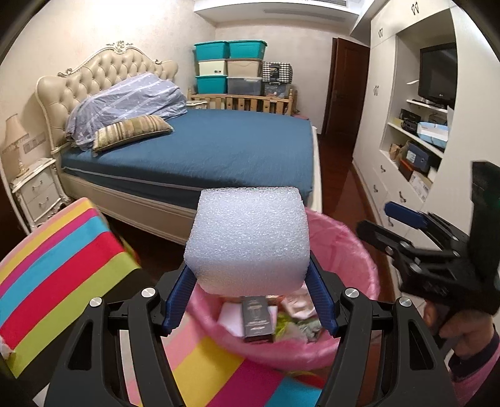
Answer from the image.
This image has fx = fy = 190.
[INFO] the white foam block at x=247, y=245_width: 63 mm
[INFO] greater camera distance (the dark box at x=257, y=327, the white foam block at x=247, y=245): the dark box
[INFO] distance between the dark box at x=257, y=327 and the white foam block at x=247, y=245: 174 mm
